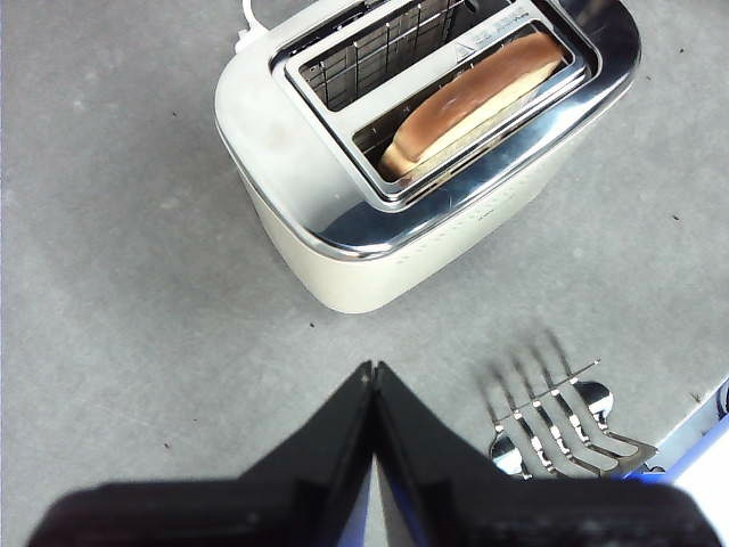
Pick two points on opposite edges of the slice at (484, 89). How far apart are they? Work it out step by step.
True size ≈ 11.0 cm
Opposite edges: (381, 161), (555, 42)
Apparent size = sqrt((555 - 381)^2 + (161 - 42)^2) = 211 px
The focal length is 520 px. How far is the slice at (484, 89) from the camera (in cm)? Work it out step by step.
Depth = focal length * true size / apparent size = 520 * 11.0 / 211 = 27.1 cm
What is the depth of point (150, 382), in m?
0.43
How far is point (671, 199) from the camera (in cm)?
49.0
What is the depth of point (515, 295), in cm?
45.9
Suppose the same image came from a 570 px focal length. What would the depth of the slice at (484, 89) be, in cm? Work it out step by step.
Depth = focal length * true size / apparent size = 570 * 11.0 / 211 = 29.7 cm
